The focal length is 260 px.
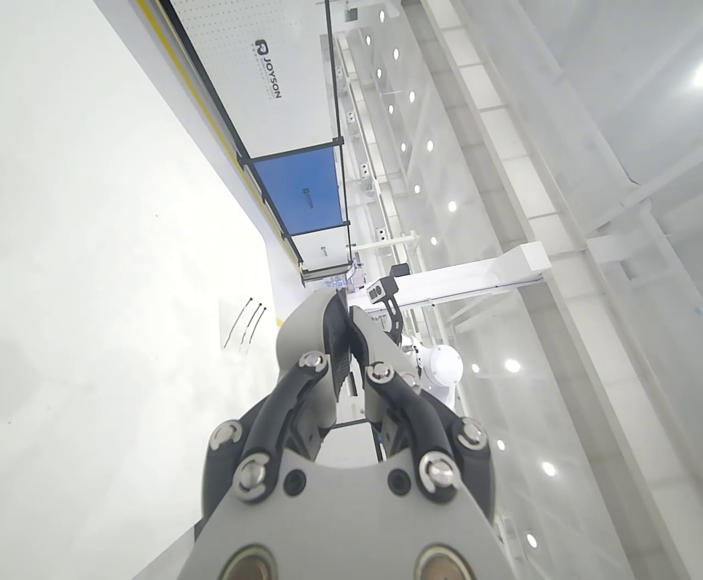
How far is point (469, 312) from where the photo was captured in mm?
4755

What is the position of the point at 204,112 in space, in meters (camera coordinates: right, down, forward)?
(-1.052, -1.424, 1.799)

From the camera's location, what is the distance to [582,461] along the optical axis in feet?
8.971

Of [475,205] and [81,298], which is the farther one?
[475,205]

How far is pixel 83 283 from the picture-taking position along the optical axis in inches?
8.17

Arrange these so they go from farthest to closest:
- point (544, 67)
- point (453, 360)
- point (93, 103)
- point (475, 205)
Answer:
point (475, 205)
point (544, 67)
point (453, 360)
point (93, 103)

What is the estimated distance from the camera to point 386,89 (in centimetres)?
601.2

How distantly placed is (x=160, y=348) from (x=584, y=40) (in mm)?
4151

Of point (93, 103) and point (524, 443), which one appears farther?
point (524, 443)

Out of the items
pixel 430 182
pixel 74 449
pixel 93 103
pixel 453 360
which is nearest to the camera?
pixel 74 449

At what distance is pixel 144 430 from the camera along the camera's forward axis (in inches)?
9.27

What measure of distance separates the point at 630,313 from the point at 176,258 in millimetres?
3555

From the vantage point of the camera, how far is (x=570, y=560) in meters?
2.894

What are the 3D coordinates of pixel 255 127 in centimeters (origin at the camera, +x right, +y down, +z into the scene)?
(-77.4, -150.6, 207.6)

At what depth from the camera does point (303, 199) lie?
302.3 centimetres

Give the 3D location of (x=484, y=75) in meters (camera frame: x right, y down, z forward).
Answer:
(2.046, -3.429, 3.600)

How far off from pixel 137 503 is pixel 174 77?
2196 millimetres

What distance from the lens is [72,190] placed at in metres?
0.211

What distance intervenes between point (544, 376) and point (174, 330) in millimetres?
4082

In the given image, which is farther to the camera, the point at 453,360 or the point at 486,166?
the point at 486,166

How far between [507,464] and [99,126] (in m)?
5.631

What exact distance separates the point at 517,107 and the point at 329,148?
2745 millimetres

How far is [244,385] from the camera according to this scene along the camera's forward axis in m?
0.462
